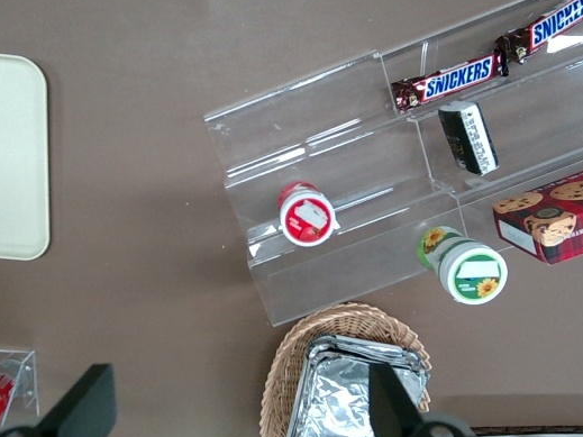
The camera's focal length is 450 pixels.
### Does point 476,162 lie farther from the camera than point 151,209? Write 1 for yes and 0 for no.
0

### How far is point 351,92 from me, looking through this camera? Round it.
22 inches.

### What's the range from the camera to point 328,418? Round it.
22 inches.

### Give me the range from the camera to point 311,154. Round it.
22 inches.

### quick q: point 110,67 under 10 inches from the cam? Write 1 for yes and 0 for no.
0

### depth of point 321,144
Round it.
22 inches.

### How distant is point 110,67 from point 151,209? Round it.
7 inches.

